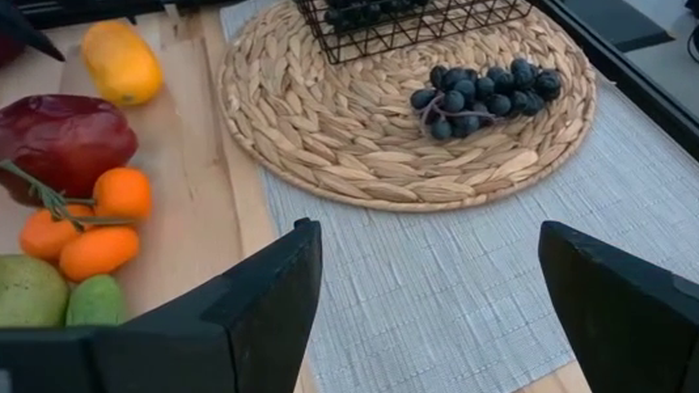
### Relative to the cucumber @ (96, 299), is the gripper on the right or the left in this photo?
right

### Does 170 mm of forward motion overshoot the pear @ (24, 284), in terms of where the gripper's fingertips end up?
yep

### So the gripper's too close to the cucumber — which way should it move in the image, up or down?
up

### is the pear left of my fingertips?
yep

